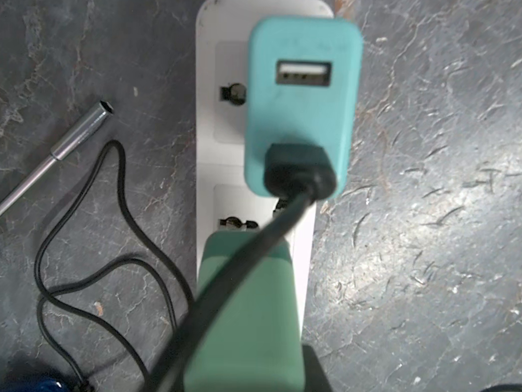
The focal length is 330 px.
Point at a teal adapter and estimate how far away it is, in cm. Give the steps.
Location: (304, 51)
Edge pixels: (247, 104), (354, 109)
Size in pixels = √((354 - 247)² + (109 - 104)²) = 107 px
Physical size ≈ 2.5 cm
Distance = focal length · physical size / size in pixels = 330 · 2.5 / 107 = 7.7 cm
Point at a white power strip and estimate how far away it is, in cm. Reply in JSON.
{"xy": [231, 14], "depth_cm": 11.3}
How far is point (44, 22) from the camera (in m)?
0.149
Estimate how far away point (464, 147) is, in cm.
14.9
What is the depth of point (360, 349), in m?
0.185
